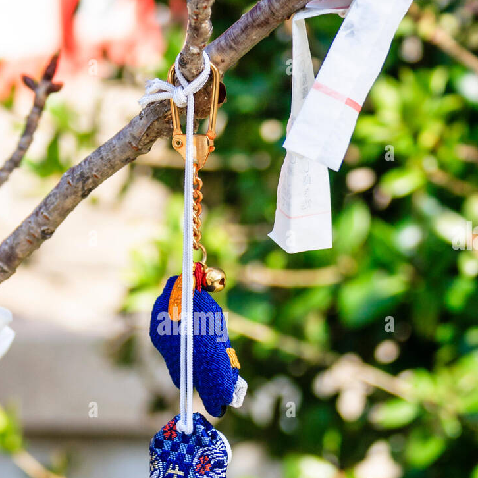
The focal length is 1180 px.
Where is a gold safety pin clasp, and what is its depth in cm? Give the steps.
Position in the image: (198, 137)
Endpoints: (197, 167), (211, 64)
Size in the image = sqrt((211 - 197)^2 + (167 - 64)^2) = 104 px
True size: about 2.6 cm
Depth = focal length * true size / size in the image = 1180 * 2.6 / 104 = 29.5 cm
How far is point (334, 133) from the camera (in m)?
0.28
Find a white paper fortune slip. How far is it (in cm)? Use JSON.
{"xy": [342, 81], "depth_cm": 28.4}
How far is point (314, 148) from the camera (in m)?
0.28
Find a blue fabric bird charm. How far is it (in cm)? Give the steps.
Position in the image: (206, 345)
Endpoints: (168, 280), (226, 406)
Size in the image = sqrt((226 - 168)^2 + (406 - 280)^2) = 139 px
True size: about 3.6 cm
Depth = focal length * true size / size in the image = 1180 * 3.6 / 139 = 30.6 cm
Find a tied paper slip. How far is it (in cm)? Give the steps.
Position in the image: (301, 170)
Endpoints: (297, 252), (313, 1)
Size in the image = sqrt((313 - 297)^2 + (252 - 1)^2) = 252 px
True size: about 6.4 cm
Depth = focal length * true size / size in the image = 1180 * 6.4 / 252 = 30.0 cm
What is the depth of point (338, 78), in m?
0.28
